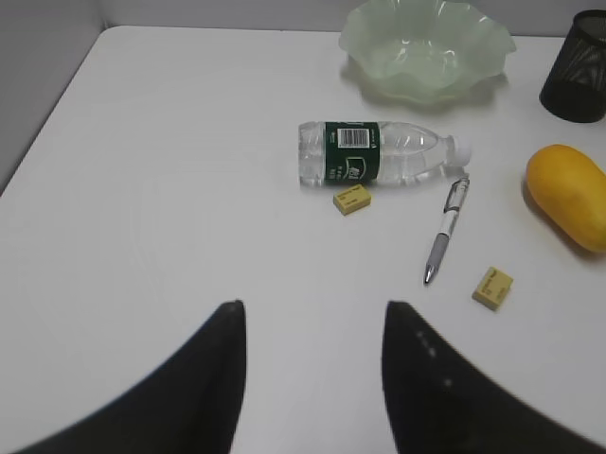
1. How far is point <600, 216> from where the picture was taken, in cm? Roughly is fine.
40
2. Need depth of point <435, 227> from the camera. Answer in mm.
447
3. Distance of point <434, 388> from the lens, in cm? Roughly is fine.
8
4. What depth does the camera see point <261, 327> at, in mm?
379
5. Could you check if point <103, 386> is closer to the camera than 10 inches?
nope
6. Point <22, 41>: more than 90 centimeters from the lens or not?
nope
